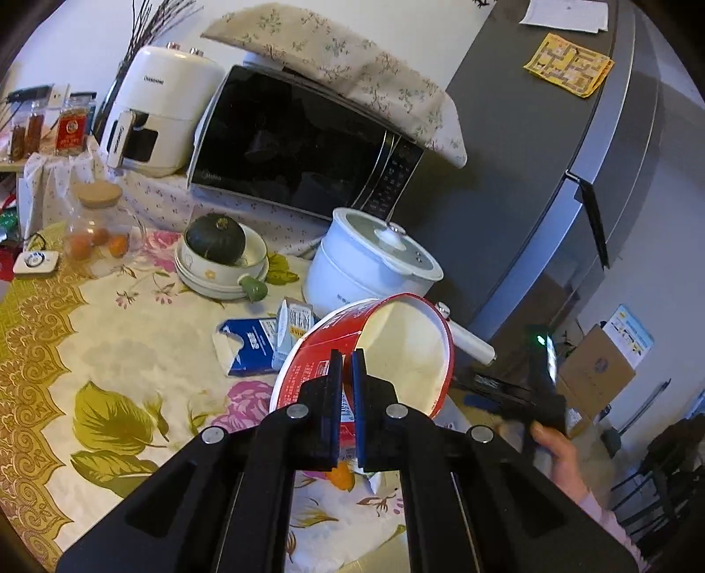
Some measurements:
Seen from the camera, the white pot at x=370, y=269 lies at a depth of 41.6 cm.
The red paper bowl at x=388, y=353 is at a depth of 17.6 cm.
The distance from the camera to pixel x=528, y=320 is 59.4 cm.
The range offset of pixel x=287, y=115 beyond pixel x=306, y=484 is 16.5 cm.
